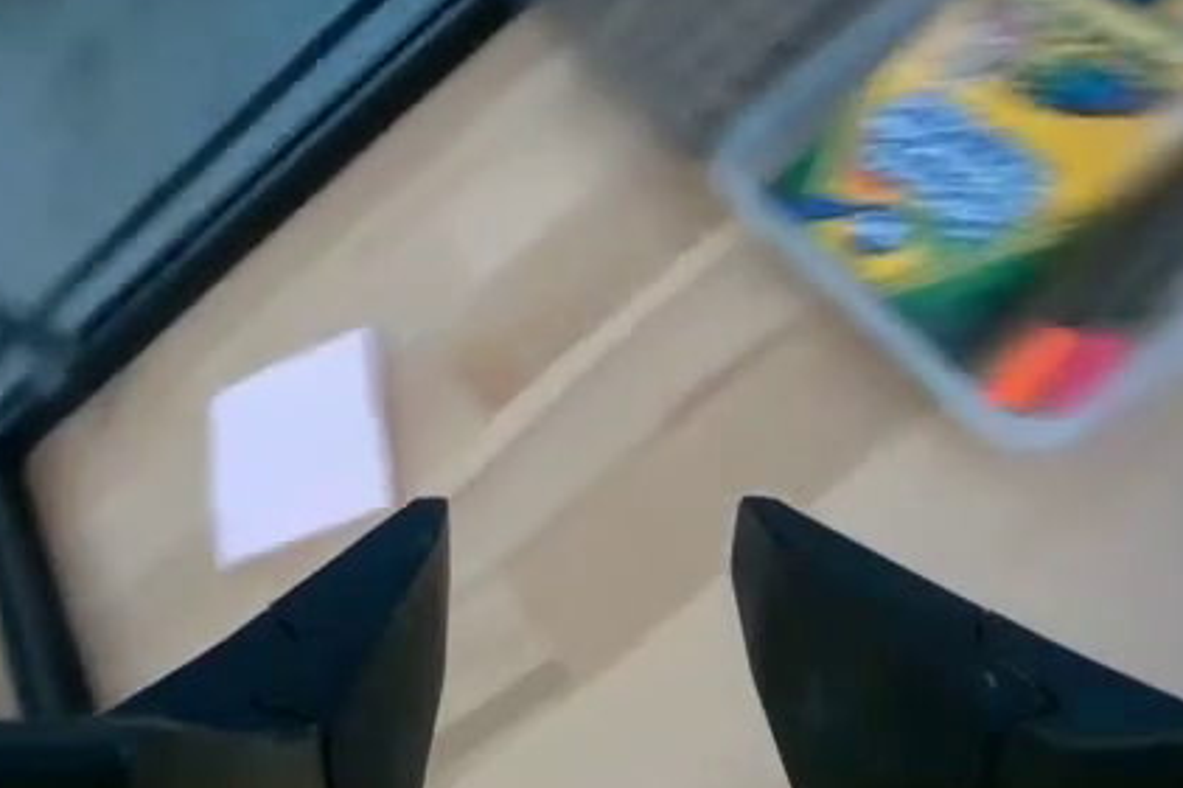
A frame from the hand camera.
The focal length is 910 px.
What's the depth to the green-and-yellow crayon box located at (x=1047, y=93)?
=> 24.3 cm.
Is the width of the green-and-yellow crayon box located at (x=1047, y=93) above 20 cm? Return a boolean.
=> False
